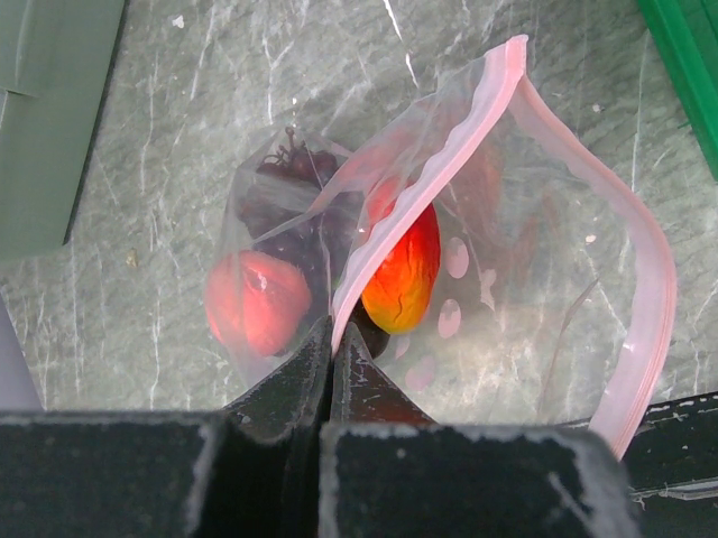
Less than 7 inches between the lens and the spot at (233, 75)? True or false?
False.
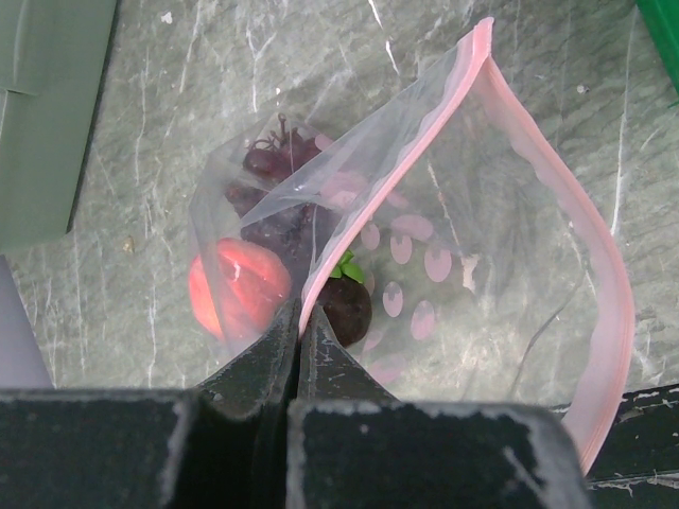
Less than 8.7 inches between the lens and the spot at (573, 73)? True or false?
False.
